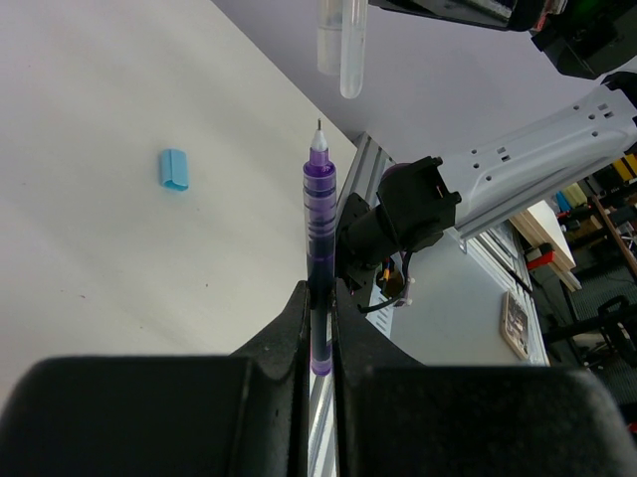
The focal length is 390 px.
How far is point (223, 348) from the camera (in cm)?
32.2
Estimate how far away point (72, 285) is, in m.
0.267
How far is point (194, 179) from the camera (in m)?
0.390
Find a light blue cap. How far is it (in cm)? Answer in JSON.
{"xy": [173, 158], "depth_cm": 36.4}
